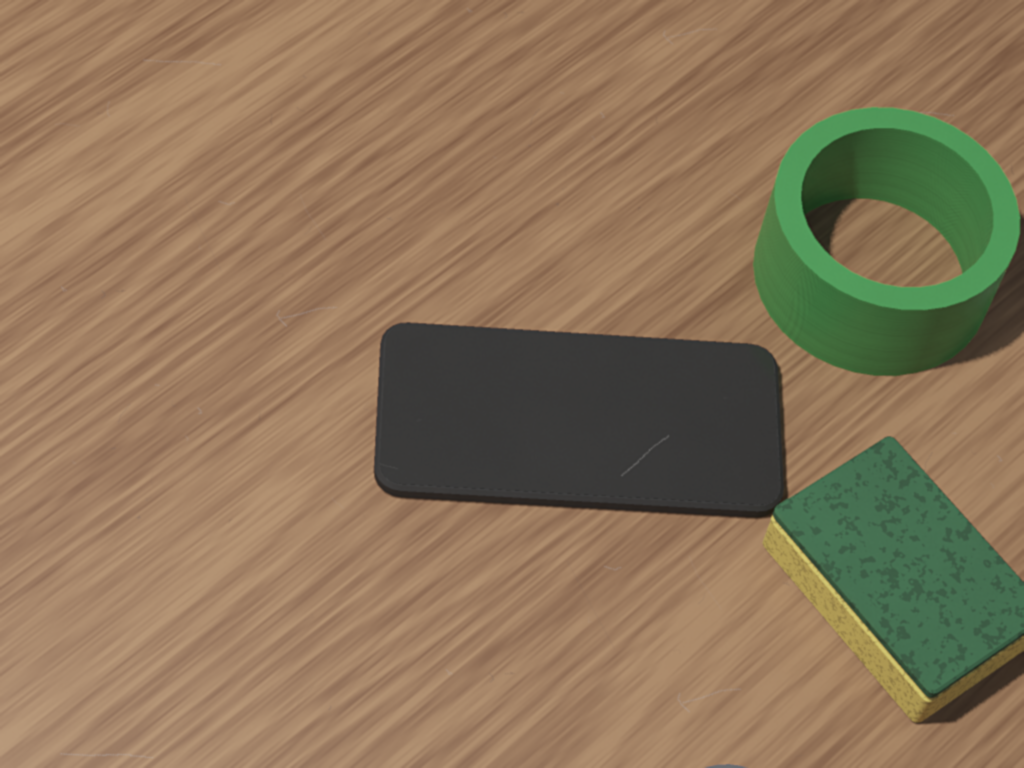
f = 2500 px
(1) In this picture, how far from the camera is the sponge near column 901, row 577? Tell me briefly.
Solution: About 35.6 inches.
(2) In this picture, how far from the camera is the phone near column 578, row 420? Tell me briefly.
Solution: About 37.5 inches.
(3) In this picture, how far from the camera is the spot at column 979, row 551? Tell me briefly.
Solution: About 36.0 inches.
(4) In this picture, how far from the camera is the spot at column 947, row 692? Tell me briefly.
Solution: About 35.2 inches.
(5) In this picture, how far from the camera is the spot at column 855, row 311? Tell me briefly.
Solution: About 37.4 inches.
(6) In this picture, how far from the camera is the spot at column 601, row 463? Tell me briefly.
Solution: About 37.1 inches.
